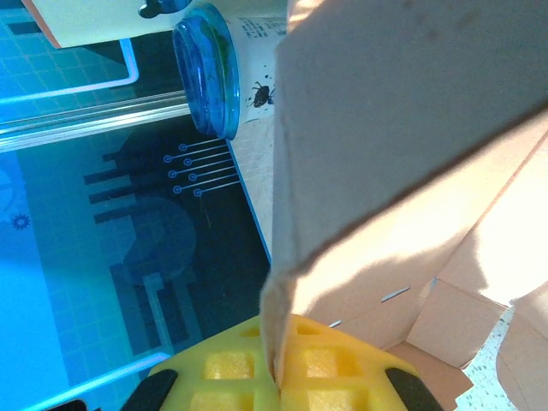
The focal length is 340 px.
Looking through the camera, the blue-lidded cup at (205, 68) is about 22.2 cm away.
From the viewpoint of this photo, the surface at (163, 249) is 67.7 cm away.
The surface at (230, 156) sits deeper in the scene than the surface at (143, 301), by 12.6 cm.
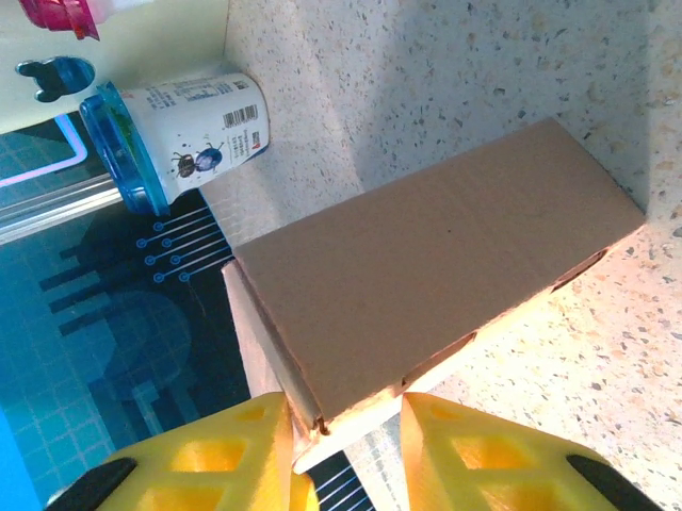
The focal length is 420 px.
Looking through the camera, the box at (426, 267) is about 9.0 cm away.
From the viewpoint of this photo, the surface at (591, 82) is 10.7 cm away.
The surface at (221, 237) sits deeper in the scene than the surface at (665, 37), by 70.3 cm.
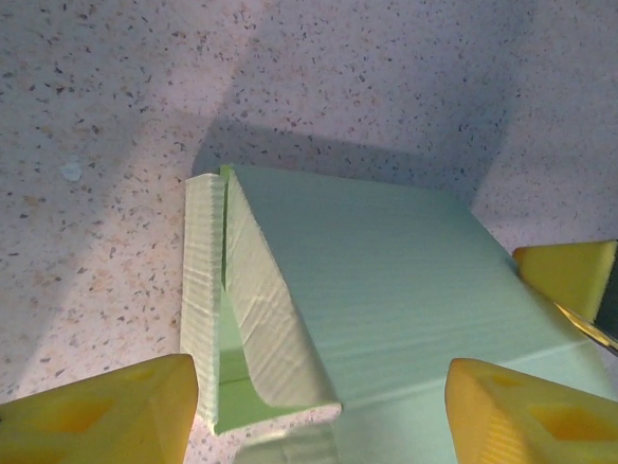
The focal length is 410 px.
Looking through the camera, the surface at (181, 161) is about 19.2 cm away.
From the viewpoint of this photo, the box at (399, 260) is 16.3 cm away.
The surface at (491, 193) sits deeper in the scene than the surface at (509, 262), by 12.5 cm.
